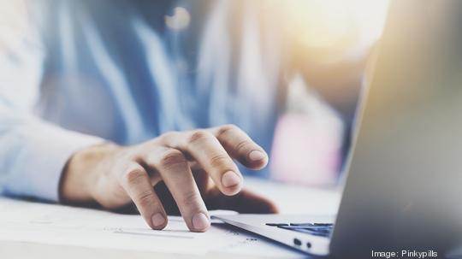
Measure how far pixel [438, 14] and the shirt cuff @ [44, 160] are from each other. 39.8 cm
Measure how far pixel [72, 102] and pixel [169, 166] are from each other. 42.2 cm
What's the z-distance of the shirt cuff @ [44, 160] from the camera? 63.9 cm
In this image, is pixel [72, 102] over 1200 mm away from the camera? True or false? false
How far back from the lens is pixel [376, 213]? 39.0 cm
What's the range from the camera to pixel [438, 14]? 37.5 cm
